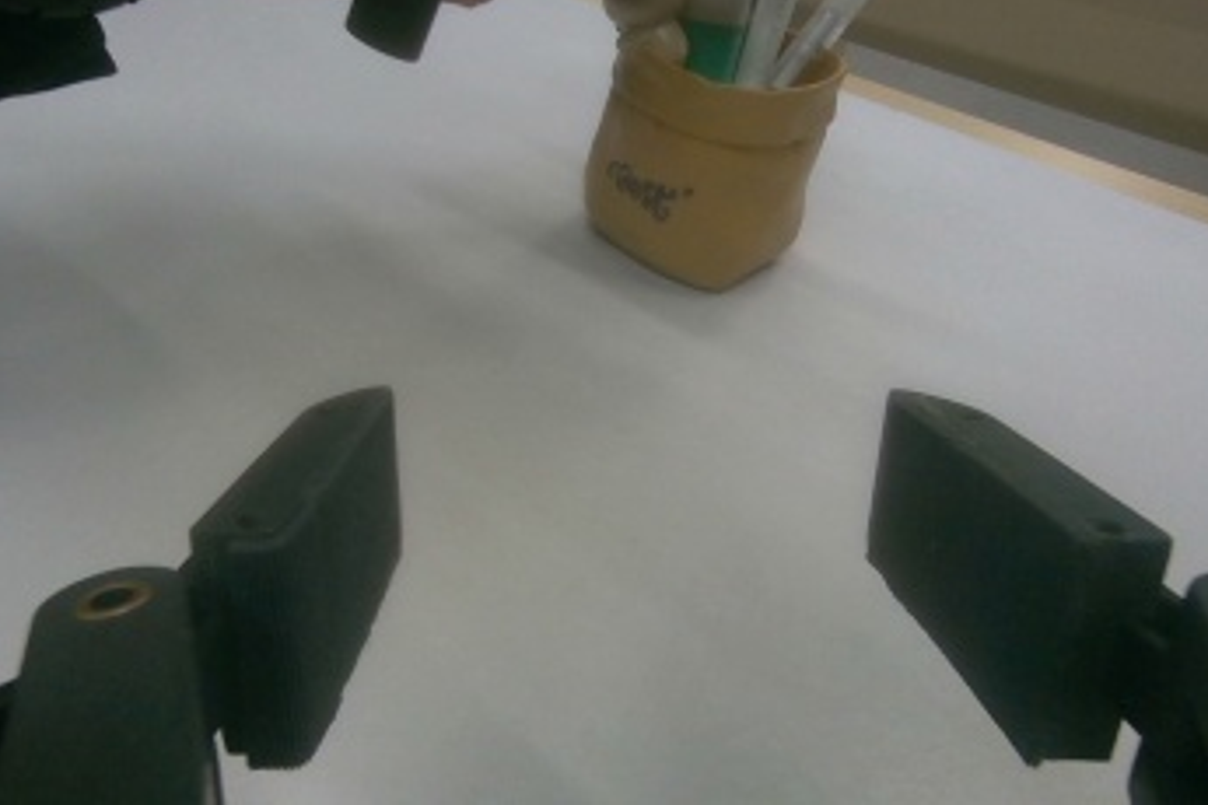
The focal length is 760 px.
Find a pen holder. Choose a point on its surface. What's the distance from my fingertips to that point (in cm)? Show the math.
Where the fingertips would meet: at (626, 429), depth ≈ 11.2 cm
Pen holder: at (705, 152), depth ≈ 25.0 cm
Forward = object depth - fingertip depth = 25.0 - 11.2 = 13.8 cm
Right of the fingertips ≈ 3.7 cm
Down from the fingertips ≈ -8.3 cm
Total distance = √(forward² + right² + down²) = √(13.8² + 3.7² + (-8.3)²) = 16.5 cm
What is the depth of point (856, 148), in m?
0.399
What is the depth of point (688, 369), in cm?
25.3
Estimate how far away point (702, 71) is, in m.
0.270
